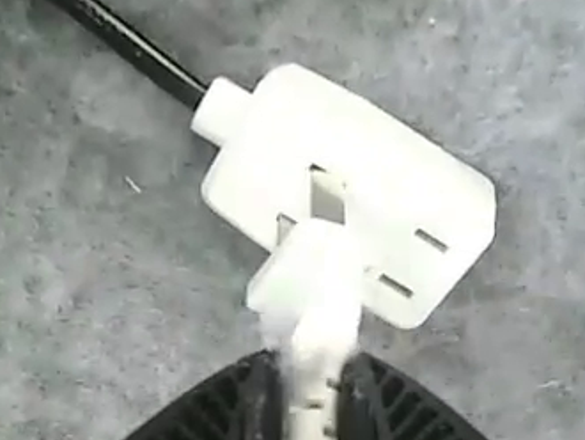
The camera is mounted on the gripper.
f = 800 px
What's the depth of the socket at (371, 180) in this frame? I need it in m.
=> roughly 0.142 m
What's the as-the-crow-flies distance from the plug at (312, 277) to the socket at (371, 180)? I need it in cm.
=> roughly 2.2 cm
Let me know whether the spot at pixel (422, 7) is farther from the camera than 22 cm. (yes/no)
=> no
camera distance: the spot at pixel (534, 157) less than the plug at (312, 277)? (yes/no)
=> no
